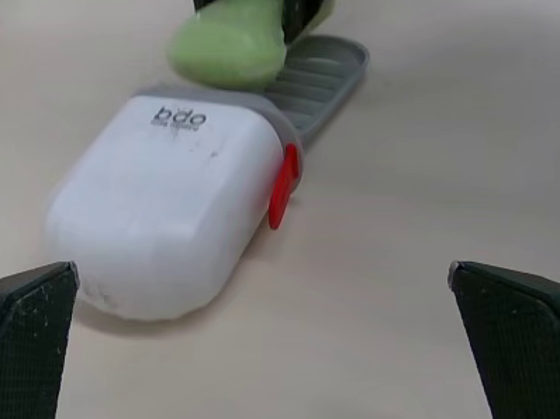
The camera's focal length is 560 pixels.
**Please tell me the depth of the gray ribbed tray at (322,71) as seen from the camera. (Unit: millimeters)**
Around 277mm

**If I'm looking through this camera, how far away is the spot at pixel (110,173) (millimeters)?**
Around 173mm

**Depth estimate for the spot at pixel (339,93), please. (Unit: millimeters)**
Around 261mm

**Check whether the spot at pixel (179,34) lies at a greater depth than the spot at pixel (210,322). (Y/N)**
Y

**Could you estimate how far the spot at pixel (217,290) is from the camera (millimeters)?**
Around 167mm

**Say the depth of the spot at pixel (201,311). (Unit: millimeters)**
Around 182mm

